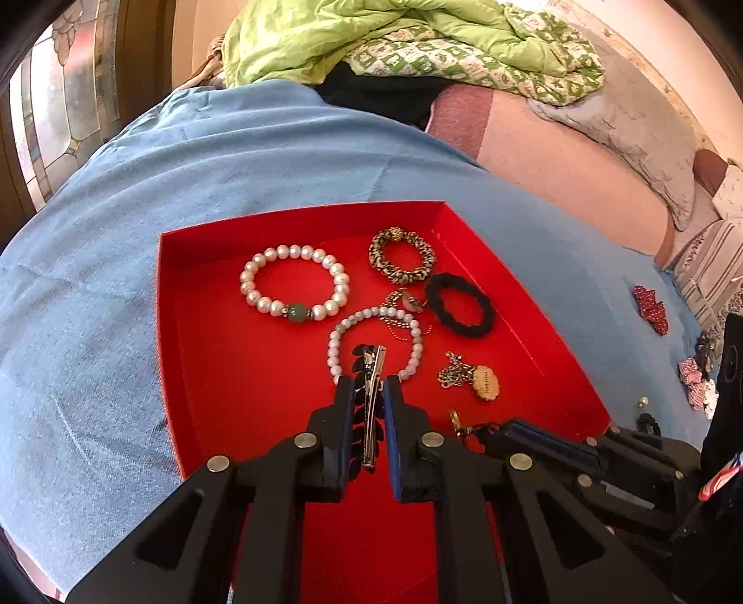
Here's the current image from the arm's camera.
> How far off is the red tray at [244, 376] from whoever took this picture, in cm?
13.9 centimetres
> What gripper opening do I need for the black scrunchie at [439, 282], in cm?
6.0 centimetres
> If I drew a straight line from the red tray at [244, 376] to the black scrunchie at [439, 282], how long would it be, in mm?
150 millimetres
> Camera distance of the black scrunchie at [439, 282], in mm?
210 millimetres
